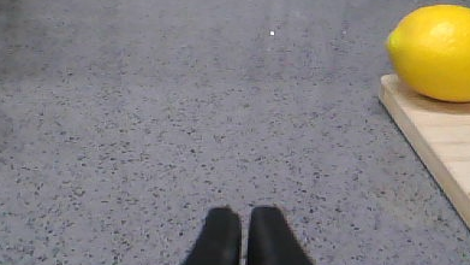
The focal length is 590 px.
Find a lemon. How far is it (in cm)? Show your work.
Position in the image: (452, 51)
Endpoints: (452, 5), (452, 101)
Size in the image = 101 − 5 = 96 px
True size ≈ 6.2 cm
Depth = focal length × true size ÷ size in the image = 590 × 6.2 ÷ 96 = 38.1 cm
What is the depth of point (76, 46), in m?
0.519
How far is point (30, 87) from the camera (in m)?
0.445
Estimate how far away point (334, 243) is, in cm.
29.9
